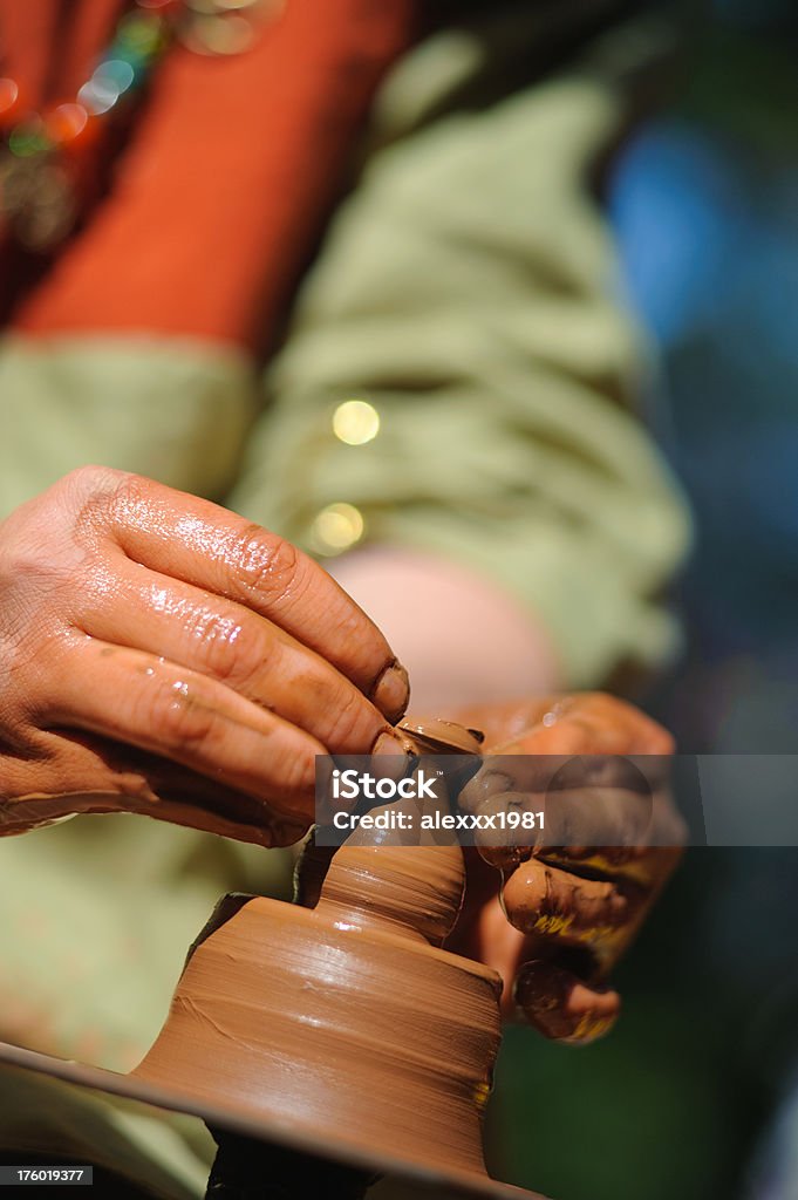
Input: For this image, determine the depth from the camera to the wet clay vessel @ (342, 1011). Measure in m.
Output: About 0.418 m.
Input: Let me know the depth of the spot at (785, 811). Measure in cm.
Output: The spot at (785, 811) sits about 49.2 cm away.
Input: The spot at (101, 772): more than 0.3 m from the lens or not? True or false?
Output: true
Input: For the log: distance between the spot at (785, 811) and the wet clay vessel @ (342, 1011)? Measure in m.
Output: It's about 0.157 m.
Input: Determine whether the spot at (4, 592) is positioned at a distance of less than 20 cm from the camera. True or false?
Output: false
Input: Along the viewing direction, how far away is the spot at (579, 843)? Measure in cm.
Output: Estimated at 44.0 cm.
